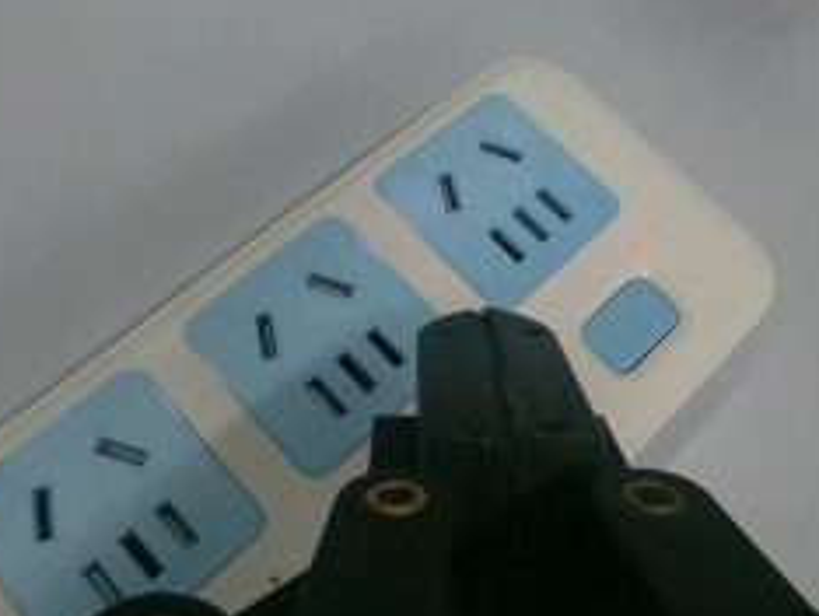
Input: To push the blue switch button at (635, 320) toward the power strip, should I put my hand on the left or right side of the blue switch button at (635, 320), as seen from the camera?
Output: right
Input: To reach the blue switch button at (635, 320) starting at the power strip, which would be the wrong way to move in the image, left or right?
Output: left
